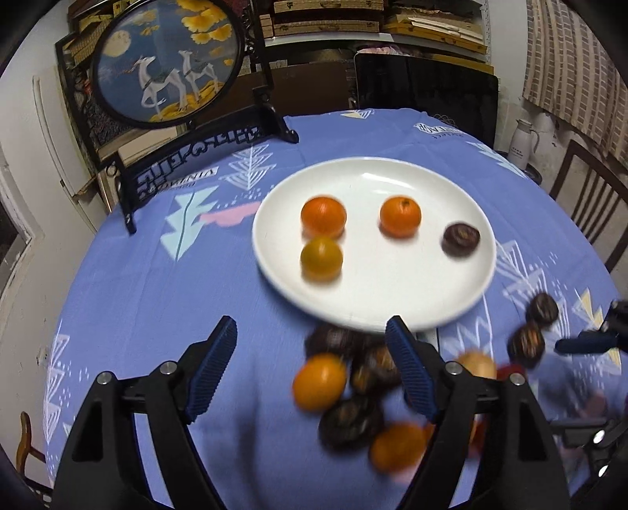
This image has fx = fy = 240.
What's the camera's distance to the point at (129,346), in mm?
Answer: approximately 190 mm
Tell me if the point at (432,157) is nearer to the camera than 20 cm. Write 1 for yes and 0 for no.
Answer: 0
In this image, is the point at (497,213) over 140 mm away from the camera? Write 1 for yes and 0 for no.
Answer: 1
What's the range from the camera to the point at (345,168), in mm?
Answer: approximately 316 mm
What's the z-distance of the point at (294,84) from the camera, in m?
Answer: approximately 0.945 m
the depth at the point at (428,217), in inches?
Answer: approximately 10.3 in
